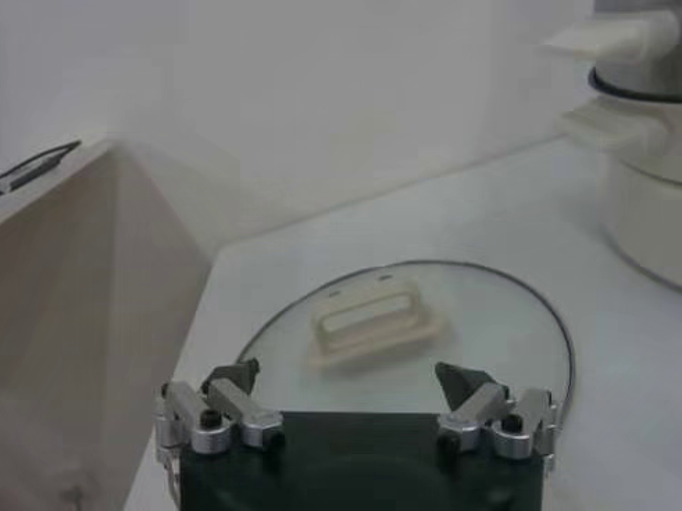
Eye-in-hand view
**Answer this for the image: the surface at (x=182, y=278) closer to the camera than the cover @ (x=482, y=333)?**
No.

